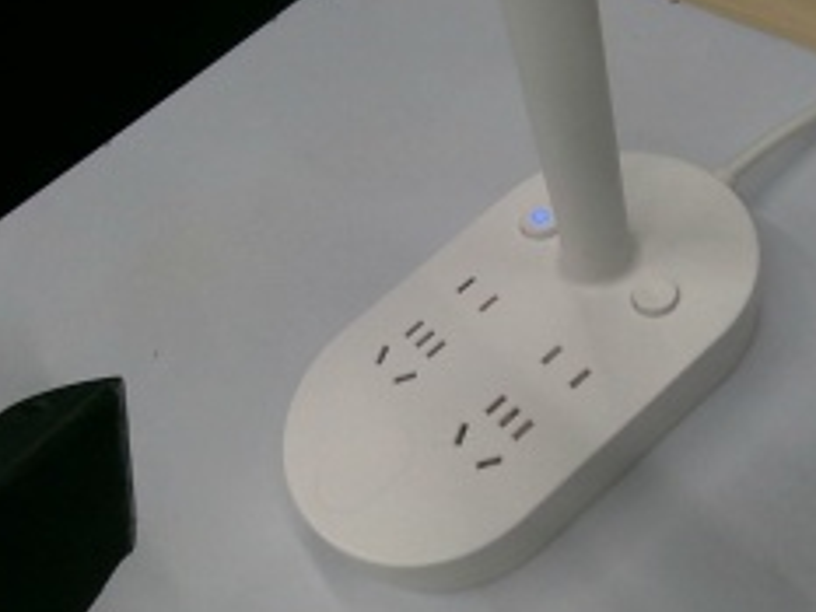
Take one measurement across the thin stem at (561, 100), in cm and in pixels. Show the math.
Physical size: about 2.2 cm
Endpoints: (528, 105), (611, 94)
Apparent size = sqrt((611 - 528)^2 + (105 - 94)^2) = 84 px
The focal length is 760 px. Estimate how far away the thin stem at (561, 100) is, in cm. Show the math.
Depth = focal length * physical size / apparent size = 760 * 2.2 / 84 = 19.9 cm
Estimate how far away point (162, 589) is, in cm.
27.9
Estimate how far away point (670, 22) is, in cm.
34.9
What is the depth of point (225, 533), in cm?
28.3
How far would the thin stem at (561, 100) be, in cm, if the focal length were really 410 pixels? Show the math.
Depth = focal length * physical size / apparent size = 410 * 2.2 / 84 = 10.7 cm
